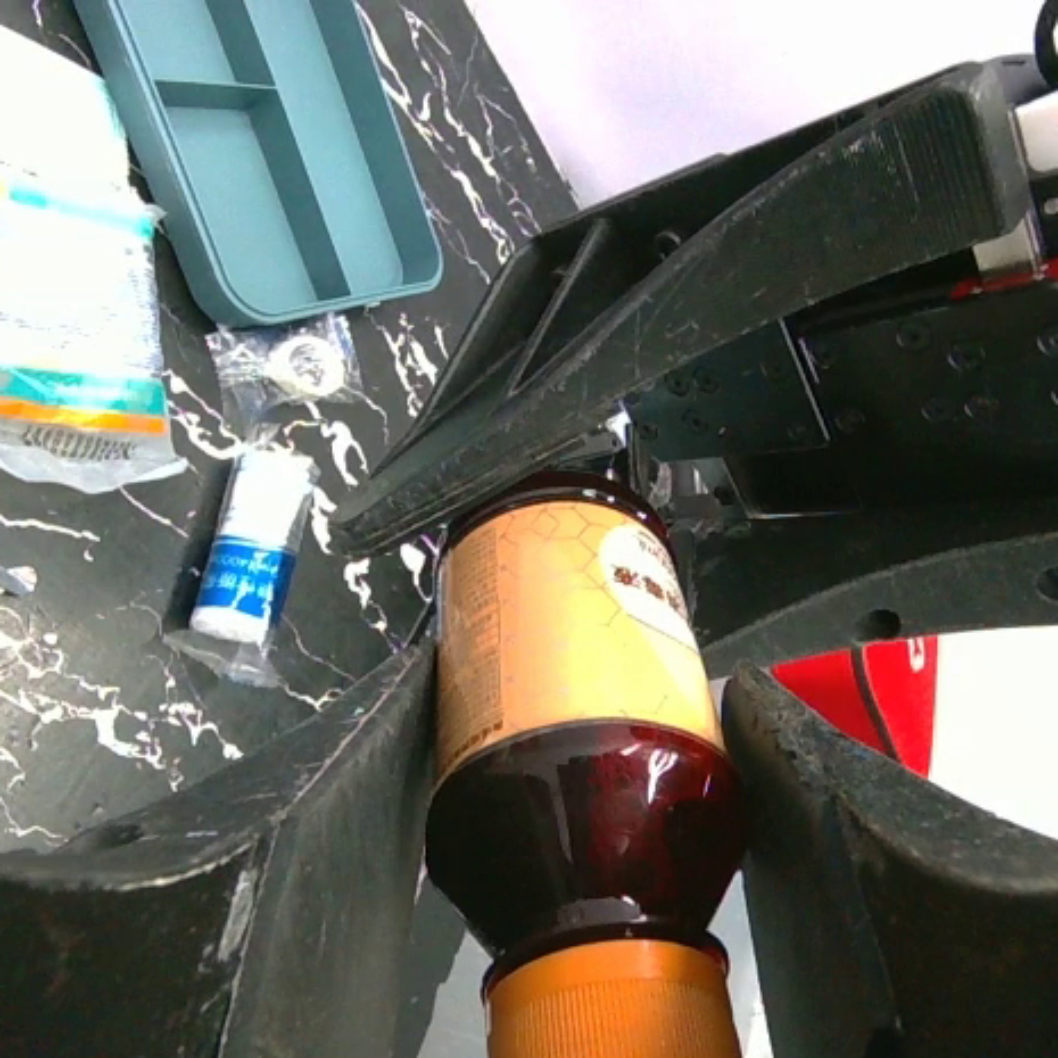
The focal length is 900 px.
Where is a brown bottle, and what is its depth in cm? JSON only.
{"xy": [588, 813], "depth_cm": 10.6}
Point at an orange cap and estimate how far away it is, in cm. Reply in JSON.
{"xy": [613, 1013], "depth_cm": 9.3}
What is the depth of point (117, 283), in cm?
34.7
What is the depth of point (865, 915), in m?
0.064
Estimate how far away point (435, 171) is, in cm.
55.8
